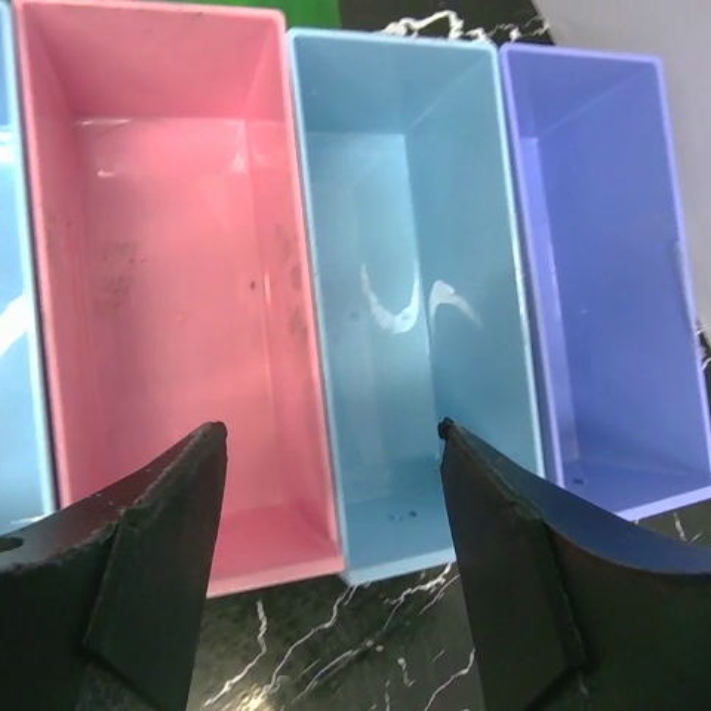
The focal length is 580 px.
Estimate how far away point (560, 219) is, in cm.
27.2
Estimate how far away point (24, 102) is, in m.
0.155
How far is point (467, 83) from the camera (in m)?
0.210
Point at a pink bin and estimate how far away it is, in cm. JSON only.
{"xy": [177, 302], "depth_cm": 22.9}
